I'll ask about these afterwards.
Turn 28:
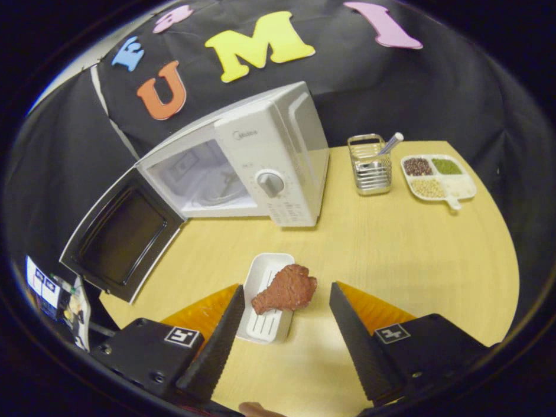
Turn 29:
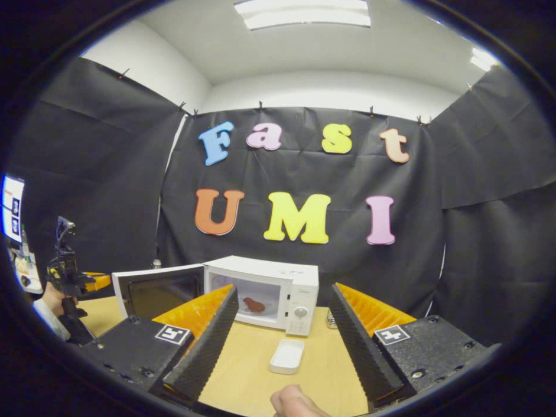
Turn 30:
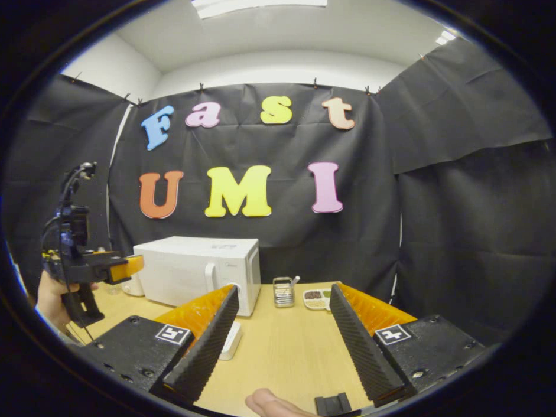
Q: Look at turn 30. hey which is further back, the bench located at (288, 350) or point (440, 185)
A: Point (440, 185).
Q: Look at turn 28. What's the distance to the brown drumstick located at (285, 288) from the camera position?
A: 19 cm.
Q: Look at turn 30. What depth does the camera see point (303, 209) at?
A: 98 cm.
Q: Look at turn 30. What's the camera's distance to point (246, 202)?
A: 100 cm.
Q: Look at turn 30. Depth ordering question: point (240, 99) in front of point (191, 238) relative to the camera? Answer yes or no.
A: No.
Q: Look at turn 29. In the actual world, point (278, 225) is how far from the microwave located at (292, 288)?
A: 55 cm.
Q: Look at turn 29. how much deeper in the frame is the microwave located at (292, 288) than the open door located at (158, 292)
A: 12 cm.
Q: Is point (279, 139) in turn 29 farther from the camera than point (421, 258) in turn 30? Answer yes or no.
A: Yes.
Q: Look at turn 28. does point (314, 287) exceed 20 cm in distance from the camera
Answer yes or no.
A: No.
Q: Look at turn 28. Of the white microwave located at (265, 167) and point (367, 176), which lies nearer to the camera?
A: The white microwave located at (265, 167).
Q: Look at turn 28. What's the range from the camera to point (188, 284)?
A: 35 cm.
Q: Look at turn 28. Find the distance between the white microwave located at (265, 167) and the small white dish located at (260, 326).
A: 26 cm.
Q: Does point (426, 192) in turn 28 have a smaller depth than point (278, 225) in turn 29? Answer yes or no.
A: Yes.
